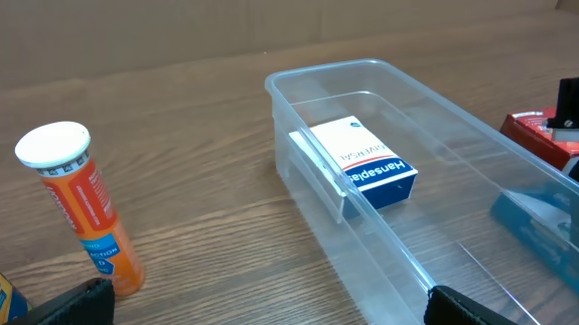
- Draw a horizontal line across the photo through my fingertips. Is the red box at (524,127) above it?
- yes
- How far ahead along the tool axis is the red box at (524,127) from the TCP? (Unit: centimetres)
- 29.5 cm
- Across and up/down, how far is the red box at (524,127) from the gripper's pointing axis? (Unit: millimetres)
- right: 295 mm; down: 35 mm
